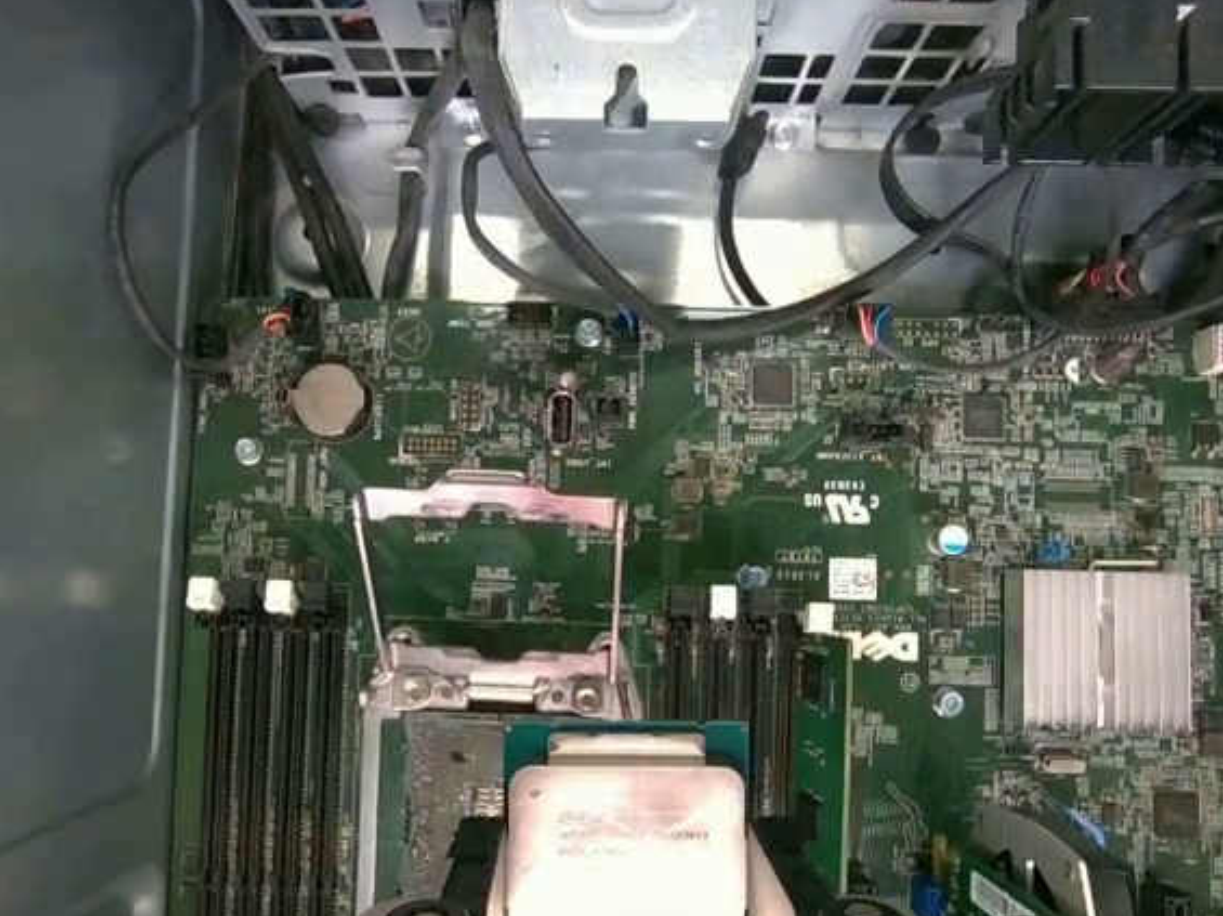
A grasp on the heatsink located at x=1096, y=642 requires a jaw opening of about 46mm.
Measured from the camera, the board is 236mm away.
